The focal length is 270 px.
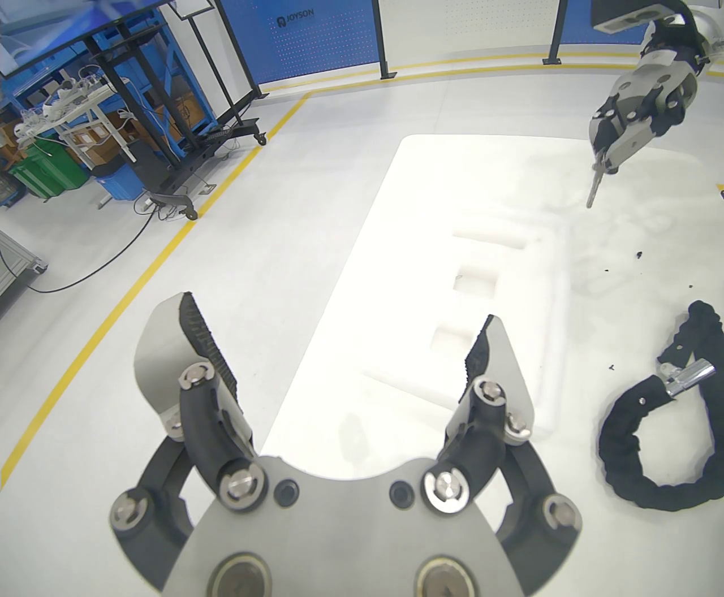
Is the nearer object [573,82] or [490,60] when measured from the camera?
[573,82]

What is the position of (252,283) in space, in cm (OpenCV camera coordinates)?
(-46.1, -10.0, 132.5)

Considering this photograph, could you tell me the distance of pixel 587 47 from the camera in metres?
1.985

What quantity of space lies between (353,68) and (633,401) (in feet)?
11.624

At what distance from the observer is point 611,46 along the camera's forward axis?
1914 mm

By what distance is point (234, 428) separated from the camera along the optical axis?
0.080 metres

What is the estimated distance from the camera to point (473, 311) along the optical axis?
12.49 inches

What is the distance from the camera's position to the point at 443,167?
0.542 metres

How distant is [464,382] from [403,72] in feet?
10.945

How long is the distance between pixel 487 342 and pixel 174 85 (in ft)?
11.078

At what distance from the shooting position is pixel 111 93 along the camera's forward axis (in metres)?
1.695

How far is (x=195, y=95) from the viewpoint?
8.136 ft

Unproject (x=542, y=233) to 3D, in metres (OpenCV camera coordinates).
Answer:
(0.271, -0.097, 0.363)

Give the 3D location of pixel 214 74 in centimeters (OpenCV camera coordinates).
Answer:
(-135.2, -234.0, 261.5)

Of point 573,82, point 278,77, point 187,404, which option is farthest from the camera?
point 278,77

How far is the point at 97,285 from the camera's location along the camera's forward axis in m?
1.646

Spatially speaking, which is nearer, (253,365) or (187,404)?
(187,404)

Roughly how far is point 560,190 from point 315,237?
3.684ft

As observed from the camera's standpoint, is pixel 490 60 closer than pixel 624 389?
No

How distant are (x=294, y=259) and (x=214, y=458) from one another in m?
1.339

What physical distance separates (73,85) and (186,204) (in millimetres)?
1252

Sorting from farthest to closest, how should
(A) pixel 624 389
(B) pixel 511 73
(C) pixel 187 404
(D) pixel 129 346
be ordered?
(B) pixel 511 73
(D) pixel 129 346
(A) pixel 624 389
(C) pixel 187 404

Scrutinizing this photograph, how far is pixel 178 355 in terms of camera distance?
0.289ft
